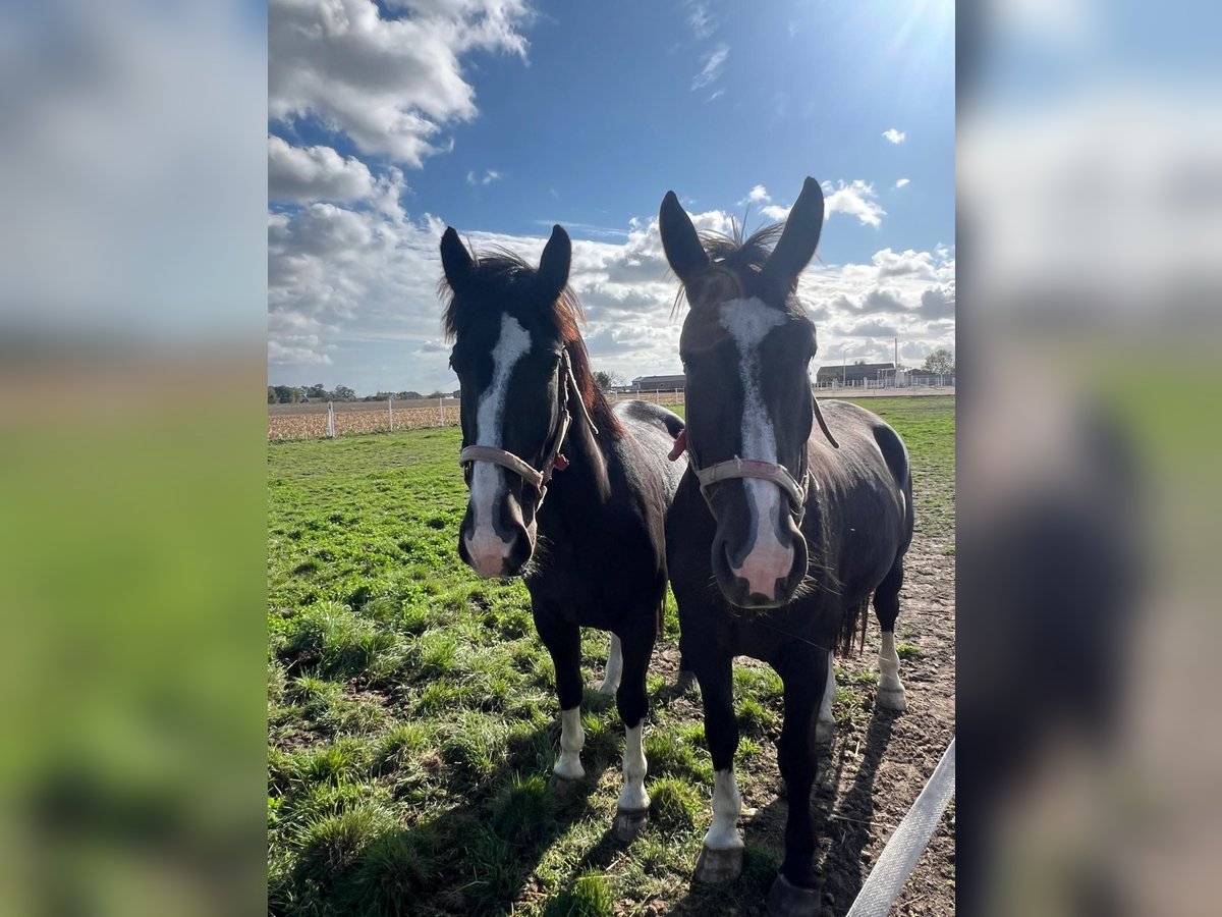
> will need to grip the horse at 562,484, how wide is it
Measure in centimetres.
Approximately 60 centimeters
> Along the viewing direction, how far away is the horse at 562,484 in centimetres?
Approximately 210 centimeters
